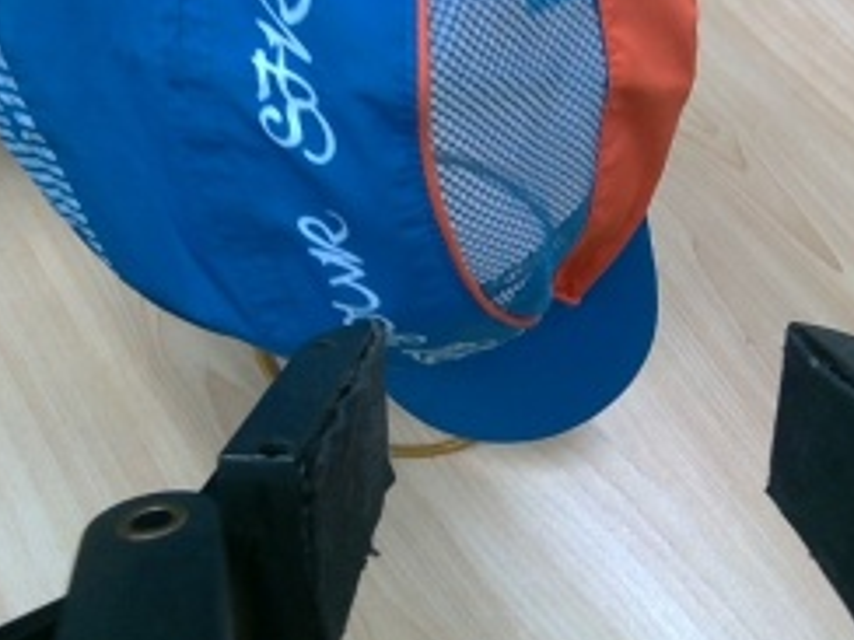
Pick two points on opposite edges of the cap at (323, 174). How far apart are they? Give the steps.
Actual size ≈ 15.2 cm
Edge pixels: (33, 174), (659, 174)
Size in the image = 659 - 33 = 626 px
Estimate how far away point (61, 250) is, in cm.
37.1
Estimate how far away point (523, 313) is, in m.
0.194
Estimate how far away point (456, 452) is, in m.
0.345
